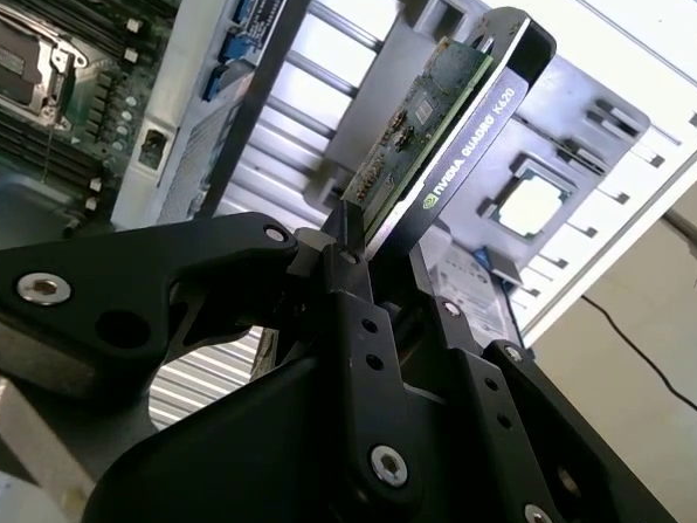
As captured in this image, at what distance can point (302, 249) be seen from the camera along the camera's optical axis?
11.8cm

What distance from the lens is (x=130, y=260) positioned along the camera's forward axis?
78 millimetres

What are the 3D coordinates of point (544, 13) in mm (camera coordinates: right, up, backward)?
(144, 182, -332)

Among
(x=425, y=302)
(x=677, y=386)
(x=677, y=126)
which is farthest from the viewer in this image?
(x=677, y=386)

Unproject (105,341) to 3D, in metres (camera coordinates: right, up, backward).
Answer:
(-0.035, -0.011, -0.066)

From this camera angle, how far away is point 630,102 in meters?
0.361

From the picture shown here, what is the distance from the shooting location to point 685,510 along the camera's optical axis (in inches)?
79.24

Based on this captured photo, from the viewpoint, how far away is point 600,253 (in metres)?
0.433

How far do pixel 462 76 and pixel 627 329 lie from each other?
165.6cm

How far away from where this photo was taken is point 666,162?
0.384m

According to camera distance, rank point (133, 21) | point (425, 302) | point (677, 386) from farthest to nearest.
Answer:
point (677, 386)
point (133, 21)
point (425, 302)

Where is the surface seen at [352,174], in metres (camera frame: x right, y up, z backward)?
(0.004, 0.074, -0.393)

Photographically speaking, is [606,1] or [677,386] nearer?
[606,1]

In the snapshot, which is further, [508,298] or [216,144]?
[508,298]

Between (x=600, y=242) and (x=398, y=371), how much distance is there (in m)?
0.414

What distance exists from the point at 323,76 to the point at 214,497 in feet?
1.161

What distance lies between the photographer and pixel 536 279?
45.1cm

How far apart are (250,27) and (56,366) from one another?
1.069ft

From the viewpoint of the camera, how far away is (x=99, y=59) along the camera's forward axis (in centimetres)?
34.4

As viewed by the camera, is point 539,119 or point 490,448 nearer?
point 490,448

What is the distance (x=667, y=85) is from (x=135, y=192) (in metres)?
0.392

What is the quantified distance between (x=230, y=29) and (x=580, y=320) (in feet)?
5.005

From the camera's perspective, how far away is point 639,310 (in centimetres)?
145.5
